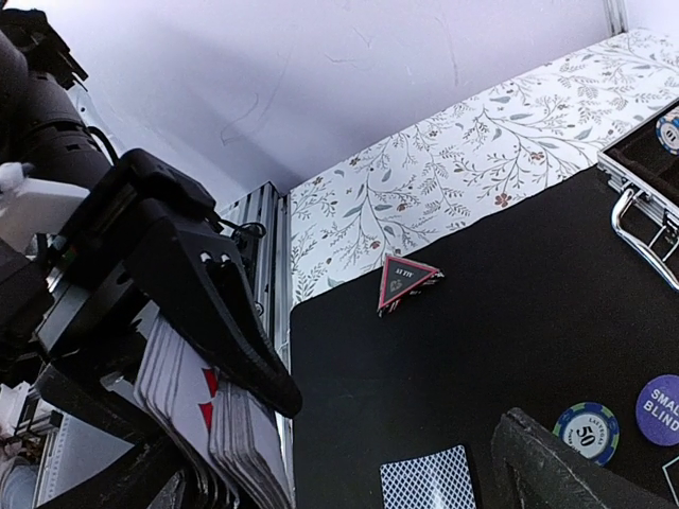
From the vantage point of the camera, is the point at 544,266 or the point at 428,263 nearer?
the point at 544,266

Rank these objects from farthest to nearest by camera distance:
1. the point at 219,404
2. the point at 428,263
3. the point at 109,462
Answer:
the point at 109,462 → the point at 428,263 → the point at 219,404

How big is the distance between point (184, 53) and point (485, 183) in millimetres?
473

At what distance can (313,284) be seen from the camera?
1.291 ft

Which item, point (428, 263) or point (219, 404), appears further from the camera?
point (428, 263)

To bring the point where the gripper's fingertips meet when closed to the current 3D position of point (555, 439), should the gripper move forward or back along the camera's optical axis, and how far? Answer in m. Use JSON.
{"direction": "back", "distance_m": 0.025}

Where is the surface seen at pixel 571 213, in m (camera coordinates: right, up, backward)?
(0.206, 0.035, -0.279)

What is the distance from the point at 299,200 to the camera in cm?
52.8

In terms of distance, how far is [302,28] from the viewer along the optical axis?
0.47m

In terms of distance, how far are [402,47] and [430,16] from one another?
0.07 meters

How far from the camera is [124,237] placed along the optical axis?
0.10 metres

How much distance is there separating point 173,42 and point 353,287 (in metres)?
0.46

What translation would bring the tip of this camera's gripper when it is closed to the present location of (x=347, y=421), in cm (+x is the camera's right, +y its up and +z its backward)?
(0.3, -8.1, -17.1)

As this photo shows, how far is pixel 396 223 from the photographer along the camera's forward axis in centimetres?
39.1

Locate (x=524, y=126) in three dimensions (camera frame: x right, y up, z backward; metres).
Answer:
(0.224, 0.154, -0.385)

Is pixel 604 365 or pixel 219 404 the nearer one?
pixel 219 404

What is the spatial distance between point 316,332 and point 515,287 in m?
0.19

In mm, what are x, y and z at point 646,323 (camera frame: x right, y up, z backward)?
(213, -50, -187)

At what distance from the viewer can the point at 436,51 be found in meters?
0.50

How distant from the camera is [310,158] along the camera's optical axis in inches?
23.95

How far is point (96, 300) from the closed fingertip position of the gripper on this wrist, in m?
0.09

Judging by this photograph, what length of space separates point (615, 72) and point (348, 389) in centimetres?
53.2

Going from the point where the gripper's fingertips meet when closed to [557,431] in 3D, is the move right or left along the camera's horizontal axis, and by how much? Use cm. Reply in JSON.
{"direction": "right", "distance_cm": 12.0}

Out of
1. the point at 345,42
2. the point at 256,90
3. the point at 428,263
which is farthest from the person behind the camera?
the point at 256,90

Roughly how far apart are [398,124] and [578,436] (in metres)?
0.53

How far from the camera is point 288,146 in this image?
589 millimetres

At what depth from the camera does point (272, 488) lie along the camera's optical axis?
8.0cm
